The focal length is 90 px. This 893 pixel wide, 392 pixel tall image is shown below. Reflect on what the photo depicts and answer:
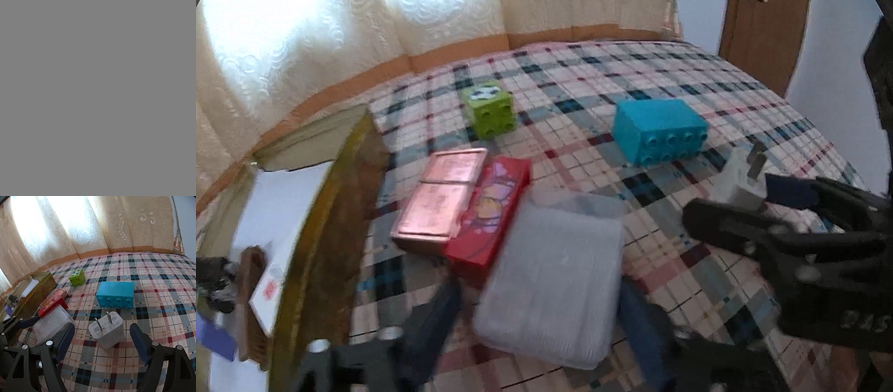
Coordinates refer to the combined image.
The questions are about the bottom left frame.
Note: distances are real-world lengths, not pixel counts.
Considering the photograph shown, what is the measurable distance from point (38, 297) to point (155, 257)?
1.376 feet

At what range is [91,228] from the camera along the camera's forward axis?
0.299 meters

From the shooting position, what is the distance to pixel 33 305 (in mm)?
214

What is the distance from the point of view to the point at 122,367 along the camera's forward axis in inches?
3.48

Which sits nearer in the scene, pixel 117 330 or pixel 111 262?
pixel 117 330

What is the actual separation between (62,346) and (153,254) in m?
0.406

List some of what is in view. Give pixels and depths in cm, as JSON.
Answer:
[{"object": "white plug charger", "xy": [108, 331], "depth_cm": 9.2}, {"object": "teal brick", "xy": [115, 294], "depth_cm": 14.7}, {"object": "green brick", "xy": [77, 277], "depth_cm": 23.4}]

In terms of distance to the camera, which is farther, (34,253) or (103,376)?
(34,253)

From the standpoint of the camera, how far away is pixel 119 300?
14.6 centimetres

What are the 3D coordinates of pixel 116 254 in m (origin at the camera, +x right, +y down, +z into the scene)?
(0.074, -0.162, 0.349)

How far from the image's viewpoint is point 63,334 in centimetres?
8.1

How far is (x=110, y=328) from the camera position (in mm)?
94

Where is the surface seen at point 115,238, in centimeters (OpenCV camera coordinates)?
(7.0, -23.1, 32.6)

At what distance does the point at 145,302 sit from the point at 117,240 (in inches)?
11.61

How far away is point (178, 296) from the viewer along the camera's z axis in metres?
0.141

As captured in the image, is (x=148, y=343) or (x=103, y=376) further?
(x=103, y=376)

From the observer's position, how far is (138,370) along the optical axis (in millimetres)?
79

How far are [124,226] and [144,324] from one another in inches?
13.75
